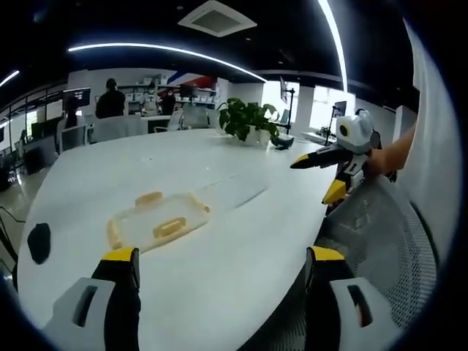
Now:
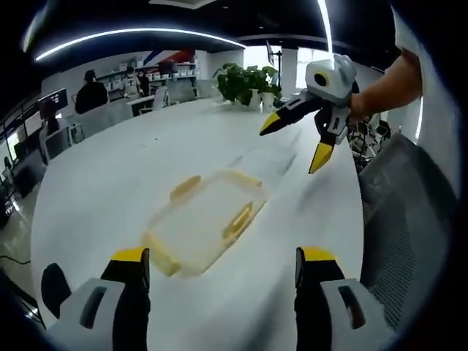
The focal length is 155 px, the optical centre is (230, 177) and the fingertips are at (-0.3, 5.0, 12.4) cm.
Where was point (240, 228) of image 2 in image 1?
[171, 235]
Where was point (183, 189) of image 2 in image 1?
[145, 200]
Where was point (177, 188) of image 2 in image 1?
[140, 197]
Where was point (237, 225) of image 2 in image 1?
[166, 230]
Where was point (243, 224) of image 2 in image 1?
[173, 232]
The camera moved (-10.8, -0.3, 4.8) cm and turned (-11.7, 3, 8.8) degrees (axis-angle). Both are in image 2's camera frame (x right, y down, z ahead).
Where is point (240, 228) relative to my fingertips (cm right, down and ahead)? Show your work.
In image 1: (171, 235)
Lens distortion: too large to triangulate
Depth ≈ 18.8 cm
Right of the camera ≈ 1.4 cm
Down from the camera ≈ 6.5 cm
From the fingertips = (right, down, depth) − fingertips = (1.4, 6.5, 18.8) − (-0.3, 5.0, 12.4) = (1.7, 1.5, 6.4) cm
If I closed now, would that point be between the fingertips? no
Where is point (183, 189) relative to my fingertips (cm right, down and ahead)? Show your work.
In image 1: (145, 200)
Lens distortion: too large to triangulate
Depth ≈ 23.1 cm
Right of the camera ≈ -7.2 cm
Down from the camera ≈ 1.9 cm
From the fingertips = (right, down, depth) − fingertips = (-7.2, 1.9, 23.1) − (-0.3, 5.0, 12.4) = (-6.9, -3.1, 10.7) cm
If I closed now, would that point be between the fingertips? no
